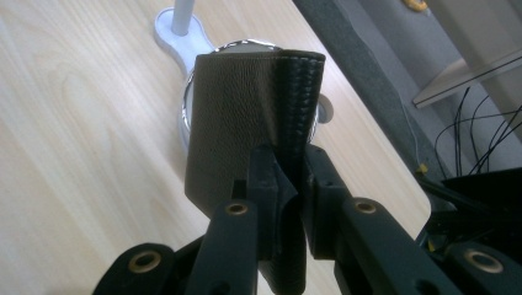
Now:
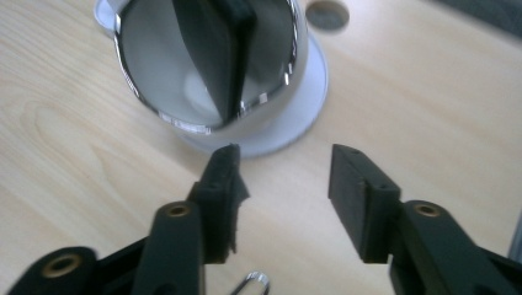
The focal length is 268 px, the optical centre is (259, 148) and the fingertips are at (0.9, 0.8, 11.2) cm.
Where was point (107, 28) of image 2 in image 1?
[161, 39]
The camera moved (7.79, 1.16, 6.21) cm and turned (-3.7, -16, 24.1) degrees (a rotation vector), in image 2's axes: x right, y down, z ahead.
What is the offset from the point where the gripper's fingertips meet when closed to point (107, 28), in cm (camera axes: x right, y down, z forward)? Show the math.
Match in image 1: (161, 39)
Lens distortion: small
Corrected for the turn = (161, 39) rotated by (3.7, 16, -24.1) degrees = (200, 61)
Shift in x = 200 - 107 = 93 px
Pixels from centre = 200 - 259 = -59 px
Depth = (focal length * move right - pixels from centre * move ahead) / shift = (268 * 7.79 - (-59) * 6.21) / 93 = (2087.72 - (-366.39)) / 93 = 2454.11 / 93 = 26.4 cm
Right of the camera ≈ -15.1 cm
Down from the camera ≈ -12.0 cm
From the fingertips = (right, down, depth) - fingertips = (-15.1, -12.0, 26.4) - (0.9, 0.8, 11.2) = (-16.0, -12.8, 15.2) cm
Is that point where the fingertips would close? no
